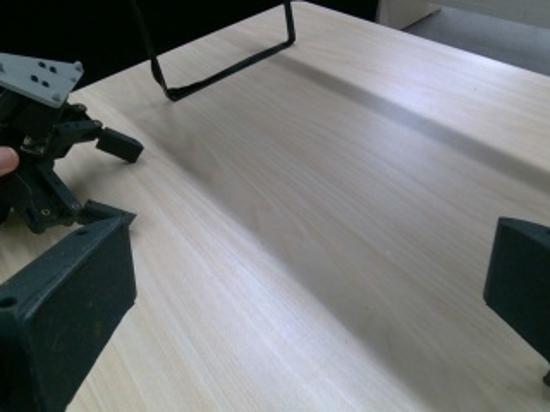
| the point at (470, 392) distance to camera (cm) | 19 |
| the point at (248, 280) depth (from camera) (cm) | 25 |
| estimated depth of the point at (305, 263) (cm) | 26 |
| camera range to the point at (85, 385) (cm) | 22 |
